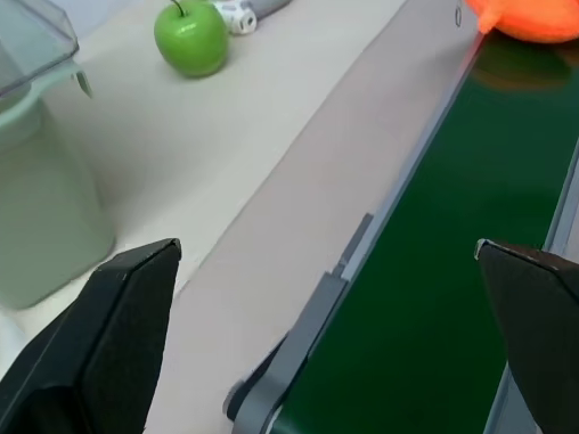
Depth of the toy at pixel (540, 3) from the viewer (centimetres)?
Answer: 31.2 centimetres.
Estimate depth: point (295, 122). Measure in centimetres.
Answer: 43.1 centimetres.
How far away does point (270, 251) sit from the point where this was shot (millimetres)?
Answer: 340 millimetres.
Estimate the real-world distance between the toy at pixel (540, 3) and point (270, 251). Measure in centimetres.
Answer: 25.9 centimetres.
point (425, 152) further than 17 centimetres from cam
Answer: Yes.
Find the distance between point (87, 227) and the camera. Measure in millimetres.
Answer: 329 millimetres.
